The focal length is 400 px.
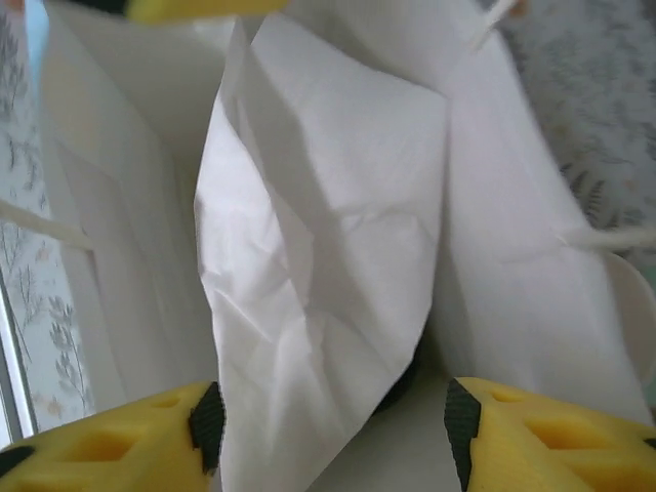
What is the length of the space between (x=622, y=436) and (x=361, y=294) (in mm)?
106

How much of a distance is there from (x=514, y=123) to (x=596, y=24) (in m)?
0.44

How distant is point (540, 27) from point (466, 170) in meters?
0.38

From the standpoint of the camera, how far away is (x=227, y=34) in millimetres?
171

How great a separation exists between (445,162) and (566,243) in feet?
0.21

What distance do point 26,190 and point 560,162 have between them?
518mm

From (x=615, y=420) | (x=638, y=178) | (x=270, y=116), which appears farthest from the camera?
(x=638, y=178)

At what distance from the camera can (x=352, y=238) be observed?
0.16m

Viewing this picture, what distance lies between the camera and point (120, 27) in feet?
0.47

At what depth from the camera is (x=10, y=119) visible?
1.215 feet

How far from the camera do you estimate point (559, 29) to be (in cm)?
43.0

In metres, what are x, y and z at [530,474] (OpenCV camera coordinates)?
(0.029, 0.033, 0.057)

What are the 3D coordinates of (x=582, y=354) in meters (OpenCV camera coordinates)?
(0.081, 0.035, 0.128)

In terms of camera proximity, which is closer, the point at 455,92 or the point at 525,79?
the point at 455,92

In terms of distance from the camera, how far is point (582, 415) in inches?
2.78

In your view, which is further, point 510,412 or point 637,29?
point 637,29

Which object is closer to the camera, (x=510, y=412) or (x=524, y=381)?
(x=510, y=412)

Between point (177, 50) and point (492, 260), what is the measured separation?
0.523ft

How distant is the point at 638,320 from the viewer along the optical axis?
0.23 meters

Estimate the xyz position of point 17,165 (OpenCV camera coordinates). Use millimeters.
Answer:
(-289, -74, 365)

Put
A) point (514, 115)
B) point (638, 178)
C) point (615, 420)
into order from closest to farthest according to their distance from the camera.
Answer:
1. point (615, 420)
2. point (514, 115)
3. point (638, 178)

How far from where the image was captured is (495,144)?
0.13 metres

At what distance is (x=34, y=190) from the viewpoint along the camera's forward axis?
363mm
